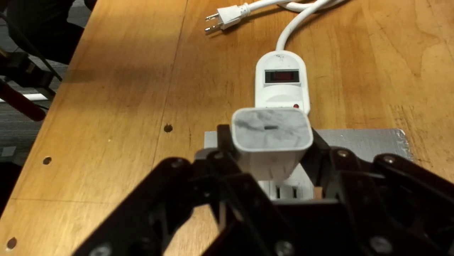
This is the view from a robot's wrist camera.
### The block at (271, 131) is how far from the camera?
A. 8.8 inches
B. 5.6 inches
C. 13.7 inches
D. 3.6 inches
B. 5.6 inches

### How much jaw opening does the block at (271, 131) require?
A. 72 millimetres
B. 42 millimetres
B. 42 millimetres

